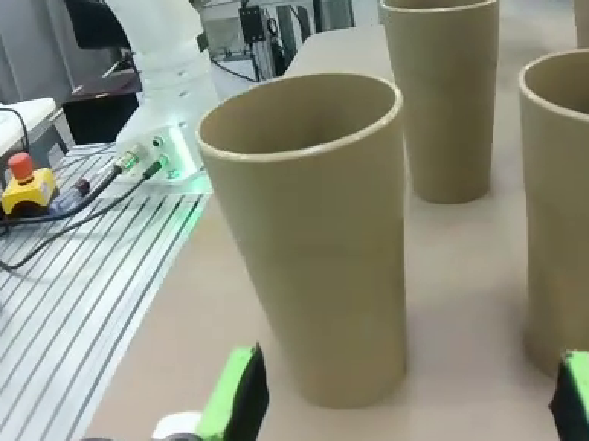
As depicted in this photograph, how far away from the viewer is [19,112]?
0.998 m

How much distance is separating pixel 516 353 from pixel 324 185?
0.177 meters

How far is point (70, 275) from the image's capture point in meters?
0.685

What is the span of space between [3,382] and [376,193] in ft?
1.729

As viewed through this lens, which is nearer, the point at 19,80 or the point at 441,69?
the point at 441,69

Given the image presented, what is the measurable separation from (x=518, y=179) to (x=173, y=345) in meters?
0.310

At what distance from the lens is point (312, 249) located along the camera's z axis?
8.65 inches

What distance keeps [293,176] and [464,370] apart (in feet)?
0.563

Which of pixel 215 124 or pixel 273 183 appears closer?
pixel 273 183

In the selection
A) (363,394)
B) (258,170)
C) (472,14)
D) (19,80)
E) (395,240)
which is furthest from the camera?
(19,80)

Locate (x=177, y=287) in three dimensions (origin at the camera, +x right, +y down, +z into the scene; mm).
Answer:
(-90, 52, 413)

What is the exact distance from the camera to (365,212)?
8.39 inches

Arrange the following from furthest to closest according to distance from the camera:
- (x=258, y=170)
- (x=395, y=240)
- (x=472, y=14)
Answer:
(x=472, y=14) > (x=395, y=240) > (x=258, y=170)

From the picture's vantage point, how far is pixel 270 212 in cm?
21.1

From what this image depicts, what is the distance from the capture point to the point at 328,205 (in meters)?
0.206

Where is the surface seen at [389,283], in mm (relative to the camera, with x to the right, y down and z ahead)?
(43, 29, 248)

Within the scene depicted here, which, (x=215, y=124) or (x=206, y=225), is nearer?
(x=215, y=124)

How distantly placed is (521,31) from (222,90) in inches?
76.56

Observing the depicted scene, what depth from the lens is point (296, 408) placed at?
0.299 meters

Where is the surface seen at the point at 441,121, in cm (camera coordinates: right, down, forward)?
(10.7, -7.3, 38.6)

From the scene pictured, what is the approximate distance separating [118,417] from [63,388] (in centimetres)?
25.5

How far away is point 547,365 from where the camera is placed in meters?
0.270

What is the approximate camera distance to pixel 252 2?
2.229 m
